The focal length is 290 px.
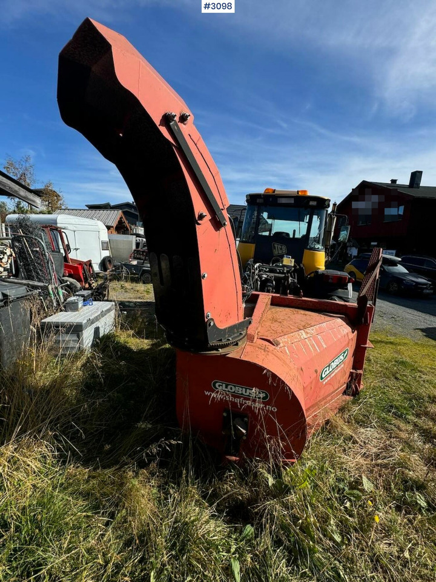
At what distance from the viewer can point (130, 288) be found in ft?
38.7

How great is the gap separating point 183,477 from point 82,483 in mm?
744

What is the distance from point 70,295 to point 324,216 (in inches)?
210

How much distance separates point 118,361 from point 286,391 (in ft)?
9.54

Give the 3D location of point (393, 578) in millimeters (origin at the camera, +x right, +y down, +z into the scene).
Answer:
(1020, 1663, 1672)

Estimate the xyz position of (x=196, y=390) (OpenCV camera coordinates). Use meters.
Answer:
(-0.16, 0.76, 2.21)

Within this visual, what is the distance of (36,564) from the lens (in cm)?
164

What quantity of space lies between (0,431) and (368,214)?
28277 millimetres

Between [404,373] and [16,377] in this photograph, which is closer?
[16,377]

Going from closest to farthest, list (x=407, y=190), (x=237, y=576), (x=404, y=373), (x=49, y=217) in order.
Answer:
(x=237, y=576)
(x=404, y=373)
(x=49, y=217)
(x=407, y=190)

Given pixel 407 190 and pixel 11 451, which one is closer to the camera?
pixel 11 451

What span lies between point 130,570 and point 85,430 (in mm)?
1283

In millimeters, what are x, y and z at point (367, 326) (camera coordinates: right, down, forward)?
(1738, 412, 3357)

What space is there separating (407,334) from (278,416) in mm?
6949

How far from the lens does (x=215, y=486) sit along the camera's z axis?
2168 millimetres

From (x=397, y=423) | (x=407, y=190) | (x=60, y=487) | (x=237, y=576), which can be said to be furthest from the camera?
(x=407, y=190)

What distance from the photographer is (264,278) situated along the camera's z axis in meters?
4.75

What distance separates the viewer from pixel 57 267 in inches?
283

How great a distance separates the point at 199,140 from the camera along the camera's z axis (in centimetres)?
155

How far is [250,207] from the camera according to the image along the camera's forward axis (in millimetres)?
5914

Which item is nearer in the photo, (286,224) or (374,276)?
(374,276)

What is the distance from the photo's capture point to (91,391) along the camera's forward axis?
3.34m

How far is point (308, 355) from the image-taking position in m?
2.38
